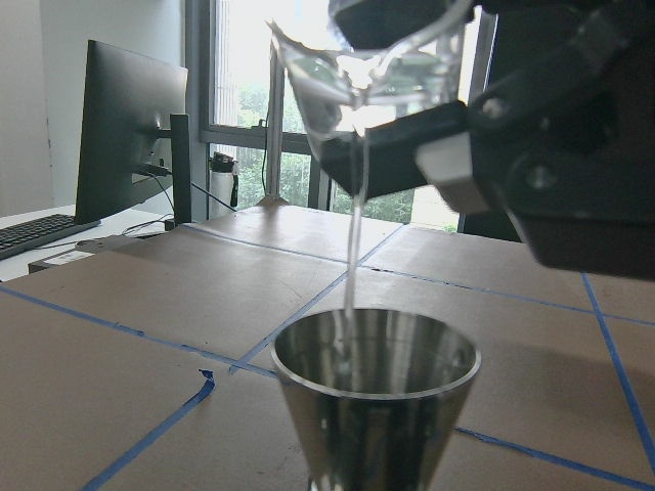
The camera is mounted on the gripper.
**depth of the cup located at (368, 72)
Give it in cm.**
The camera is 17.6 cm from the cup located at (368, 72).

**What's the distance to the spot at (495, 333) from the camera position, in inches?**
That's 25.3 in.

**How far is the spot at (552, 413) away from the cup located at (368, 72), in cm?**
They're about 43.1 cm apart.

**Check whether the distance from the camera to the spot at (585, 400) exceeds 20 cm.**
yes

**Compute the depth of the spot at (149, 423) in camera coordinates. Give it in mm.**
411 mm, roughly.

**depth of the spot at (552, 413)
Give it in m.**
Close to 0.475 m.

